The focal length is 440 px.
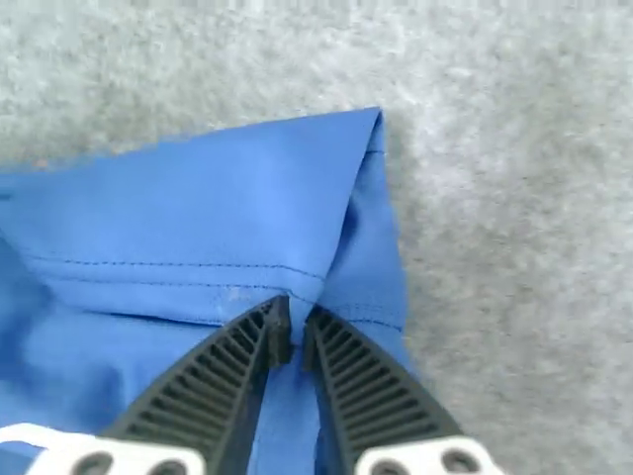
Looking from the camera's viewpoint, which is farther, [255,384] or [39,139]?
[39,139]

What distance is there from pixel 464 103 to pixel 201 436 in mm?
149

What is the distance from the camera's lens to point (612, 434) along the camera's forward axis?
17.3 cm

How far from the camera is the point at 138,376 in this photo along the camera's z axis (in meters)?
0.149

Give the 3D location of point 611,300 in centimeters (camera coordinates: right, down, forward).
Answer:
(11.2, 2.4, 17.6)

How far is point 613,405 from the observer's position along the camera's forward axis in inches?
6.84

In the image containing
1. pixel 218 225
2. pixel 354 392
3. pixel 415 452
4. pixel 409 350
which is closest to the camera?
pixel 415 452

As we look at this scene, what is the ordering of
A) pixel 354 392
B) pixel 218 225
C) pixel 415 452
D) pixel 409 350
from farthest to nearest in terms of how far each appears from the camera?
pixel 409 350, pixel 218 225, pixel 354 392, pixel 415 452

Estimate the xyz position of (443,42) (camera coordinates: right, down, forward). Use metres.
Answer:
(0.046, -0.076, 0.175)

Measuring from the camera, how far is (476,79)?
0.574ft

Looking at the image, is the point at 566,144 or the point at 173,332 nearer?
the point at 173,332

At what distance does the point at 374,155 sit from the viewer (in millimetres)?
153

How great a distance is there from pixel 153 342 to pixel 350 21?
0.138m

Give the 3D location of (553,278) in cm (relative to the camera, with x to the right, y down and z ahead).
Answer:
(8.8, 1.6, 17.4)

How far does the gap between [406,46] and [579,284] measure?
114mm

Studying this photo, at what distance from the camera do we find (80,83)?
0.162m

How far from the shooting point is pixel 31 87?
16.0 centimetres

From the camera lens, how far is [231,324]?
11.6 cm

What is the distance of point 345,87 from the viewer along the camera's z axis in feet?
0.558

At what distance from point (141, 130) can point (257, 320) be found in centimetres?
8.7

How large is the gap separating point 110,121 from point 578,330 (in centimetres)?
19.3

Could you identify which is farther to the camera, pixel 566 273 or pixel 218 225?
pixel 566 273

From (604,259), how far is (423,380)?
0.086 meters
